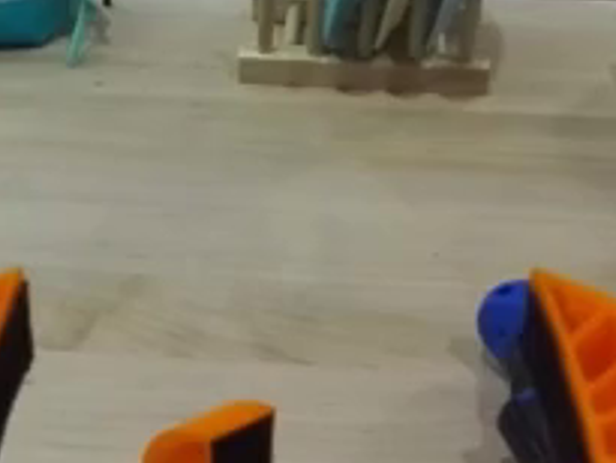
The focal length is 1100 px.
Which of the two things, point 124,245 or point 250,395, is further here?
point 124,245

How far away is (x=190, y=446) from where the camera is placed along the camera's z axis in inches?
10.83

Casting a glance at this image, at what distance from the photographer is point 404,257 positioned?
463 millimetres

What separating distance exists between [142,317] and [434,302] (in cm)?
11.6

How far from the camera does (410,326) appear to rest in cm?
42.9

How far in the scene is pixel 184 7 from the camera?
63.7 centimetres

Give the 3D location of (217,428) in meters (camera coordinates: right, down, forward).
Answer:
(-0.022, 0.048, 0.268)

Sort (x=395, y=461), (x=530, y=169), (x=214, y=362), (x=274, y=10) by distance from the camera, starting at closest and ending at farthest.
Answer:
(x=395, y=461) → (x=214, y=362) → (x=530, y=169) → (x=274, y=10)

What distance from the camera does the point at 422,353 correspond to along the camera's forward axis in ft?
1.372

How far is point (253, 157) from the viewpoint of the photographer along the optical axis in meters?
0.517

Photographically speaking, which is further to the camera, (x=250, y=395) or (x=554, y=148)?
(x=554, y=148)

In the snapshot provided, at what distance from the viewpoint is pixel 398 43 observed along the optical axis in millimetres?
558

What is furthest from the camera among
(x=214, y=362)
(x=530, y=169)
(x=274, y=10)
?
(x=274, y=10)

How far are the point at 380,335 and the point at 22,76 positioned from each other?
0.844ft

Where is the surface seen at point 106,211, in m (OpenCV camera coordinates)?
(-0.089, -0.009, 0.478)

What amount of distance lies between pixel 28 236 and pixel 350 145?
0.160 meters

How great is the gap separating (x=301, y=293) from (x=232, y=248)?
4.0 cm

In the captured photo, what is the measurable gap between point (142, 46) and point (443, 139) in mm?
177

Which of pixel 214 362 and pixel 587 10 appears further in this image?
pixel 587 10

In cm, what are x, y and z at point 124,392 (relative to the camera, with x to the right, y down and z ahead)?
(-6.6, 5.8, 39.3)

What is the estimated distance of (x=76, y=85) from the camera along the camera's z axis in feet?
1.850

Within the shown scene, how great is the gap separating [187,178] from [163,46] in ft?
0.417

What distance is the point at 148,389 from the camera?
0.395m
